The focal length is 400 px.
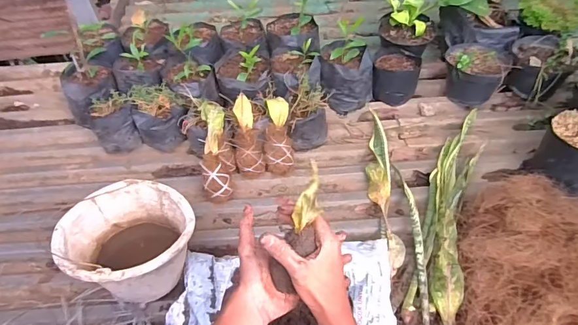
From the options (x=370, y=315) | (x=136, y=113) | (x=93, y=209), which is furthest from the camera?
(x=136, y=113)

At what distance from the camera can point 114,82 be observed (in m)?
1.110

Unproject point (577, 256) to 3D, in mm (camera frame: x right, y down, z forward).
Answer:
(524, 171, 721)

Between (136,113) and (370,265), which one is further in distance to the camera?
(136,113)

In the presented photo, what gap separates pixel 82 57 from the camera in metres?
1.137

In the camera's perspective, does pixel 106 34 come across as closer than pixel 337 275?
No

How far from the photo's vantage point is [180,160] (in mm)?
1062

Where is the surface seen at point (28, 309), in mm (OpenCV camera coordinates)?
(-541, 305, 826)

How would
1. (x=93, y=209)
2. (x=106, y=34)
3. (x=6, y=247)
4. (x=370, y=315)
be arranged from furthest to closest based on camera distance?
(x=106, y=34), (x=6, y=247), (x=93, y=209), (x=370, y=315)

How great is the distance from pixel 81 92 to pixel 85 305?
0.594 metres

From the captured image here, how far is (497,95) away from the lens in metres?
1.161

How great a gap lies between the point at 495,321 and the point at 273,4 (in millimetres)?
1276

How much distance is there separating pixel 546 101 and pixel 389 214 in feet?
2.086

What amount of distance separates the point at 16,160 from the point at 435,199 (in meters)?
1.107

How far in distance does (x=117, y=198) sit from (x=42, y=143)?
19.43 inches

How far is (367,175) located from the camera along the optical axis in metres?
0.984

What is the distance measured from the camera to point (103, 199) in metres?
0.827

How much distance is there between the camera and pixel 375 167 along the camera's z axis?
0.981m

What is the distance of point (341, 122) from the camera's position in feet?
3.744

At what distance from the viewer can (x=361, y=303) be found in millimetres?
727

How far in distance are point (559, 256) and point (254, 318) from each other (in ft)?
1.916

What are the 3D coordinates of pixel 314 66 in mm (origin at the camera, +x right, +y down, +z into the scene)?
(71, -270, 1119)

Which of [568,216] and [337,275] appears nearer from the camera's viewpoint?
[337,275]
